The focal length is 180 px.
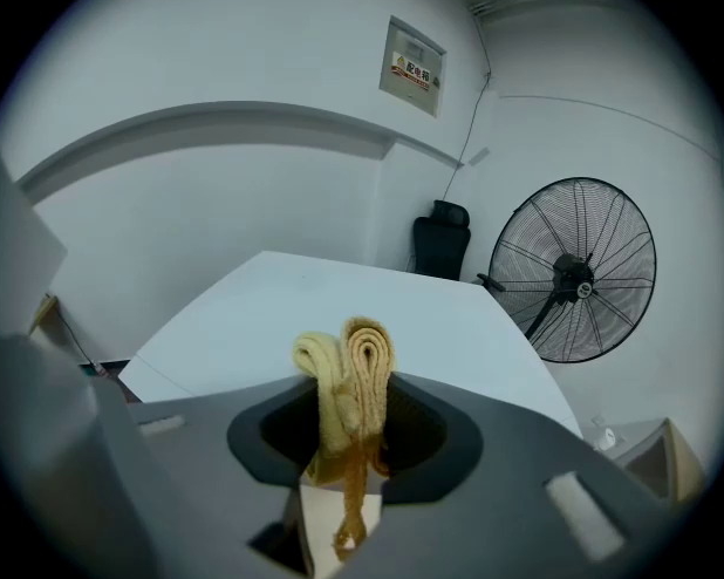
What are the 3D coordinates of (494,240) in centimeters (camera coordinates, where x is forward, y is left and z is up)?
(111.8, -99.0, 35.9)

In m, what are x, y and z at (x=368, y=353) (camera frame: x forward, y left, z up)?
(0.087, -0.003, -0.032)

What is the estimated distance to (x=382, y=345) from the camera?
9.0cm

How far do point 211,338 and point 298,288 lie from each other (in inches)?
4.76

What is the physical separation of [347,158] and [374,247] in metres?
0.597

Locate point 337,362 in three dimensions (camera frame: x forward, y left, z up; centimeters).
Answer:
(8.1, 1.1, -3.5)

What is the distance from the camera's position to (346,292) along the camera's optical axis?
0.239 metres

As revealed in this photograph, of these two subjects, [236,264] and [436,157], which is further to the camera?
[436,157]

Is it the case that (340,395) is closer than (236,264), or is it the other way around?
(340,395)

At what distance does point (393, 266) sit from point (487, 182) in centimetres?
99.1

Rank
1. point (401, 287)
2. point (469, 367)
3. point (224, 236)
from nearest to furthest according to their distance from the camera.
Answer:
point (469, 367) → point (401, 287) → point (224, 236)

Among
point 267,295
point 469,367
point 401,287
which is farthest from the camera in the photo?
point 401,287

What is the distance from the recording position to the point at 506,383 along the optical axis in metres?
0.137

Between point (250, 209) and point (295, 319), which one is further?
point (250, 209)

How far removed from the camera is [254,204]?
789mm

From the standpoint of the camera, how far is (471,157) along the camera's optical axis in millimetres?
1030

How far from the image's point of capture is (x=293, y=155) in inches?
29.60

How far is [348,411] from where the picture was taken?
73mm

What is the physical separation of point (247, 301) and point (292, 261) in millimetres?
124

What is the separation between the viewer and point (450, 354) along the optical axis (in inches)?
6.57

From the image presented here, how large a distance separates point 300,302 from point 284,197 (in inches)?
35.06

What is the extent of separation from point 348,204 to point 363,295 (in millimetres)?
975

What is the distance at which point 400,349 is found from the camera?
166 mm
